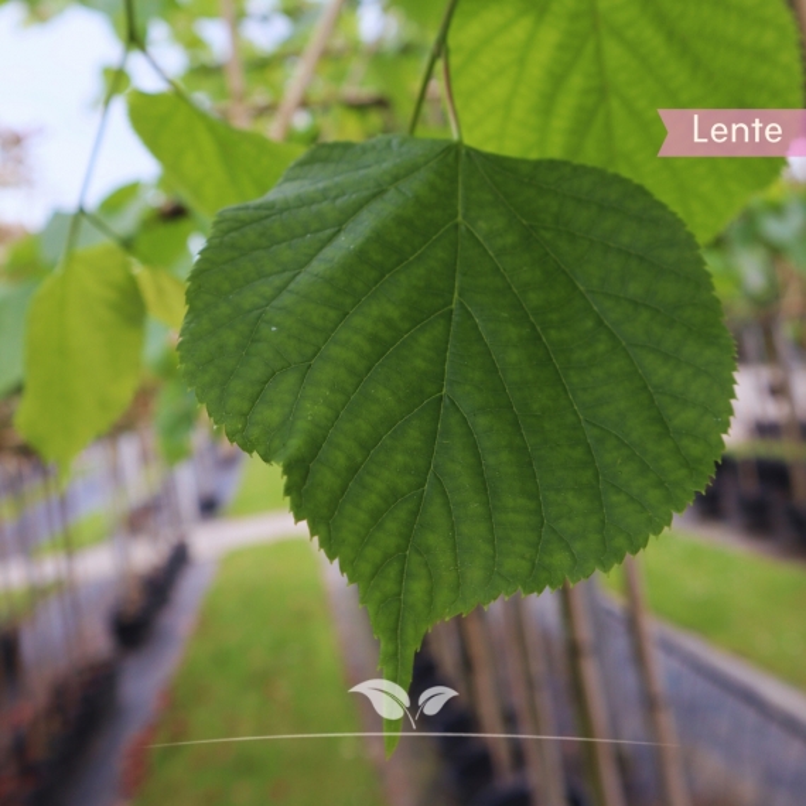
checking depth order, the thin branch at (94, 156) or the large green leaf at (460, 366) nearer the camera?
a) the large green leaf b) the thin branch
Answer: a
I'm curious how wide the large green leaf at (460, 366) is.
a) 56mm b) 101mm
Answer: b
